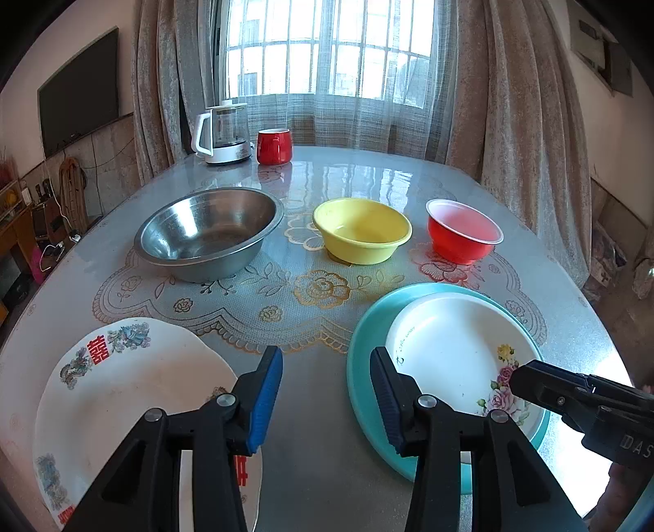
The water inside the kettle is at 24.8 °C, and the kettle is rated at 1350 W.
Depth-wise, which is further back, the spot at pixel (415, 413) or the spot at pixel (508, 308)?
the spot at pixel (508, 308)
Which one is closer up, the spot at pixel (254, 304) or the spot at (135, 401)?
the spot at (135, 401)
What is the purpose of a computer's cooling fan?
It moves air through the computer to carry heat away from its components.
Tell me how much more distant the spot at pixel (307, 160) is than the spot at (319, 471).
48.2 centimeters
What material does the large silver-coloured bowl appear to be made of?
Metal, likely stainless steel.
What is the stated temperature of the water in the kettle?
24.8 °C
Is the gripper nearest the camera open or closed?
It is open.
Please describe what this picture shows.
The picture shows black gripper jaws in front of a table holding several bowls and plates, a kettle and a red mug, with a curtained window behind them.
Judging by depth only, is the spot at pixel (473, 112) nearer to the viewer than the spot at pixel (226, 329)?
no
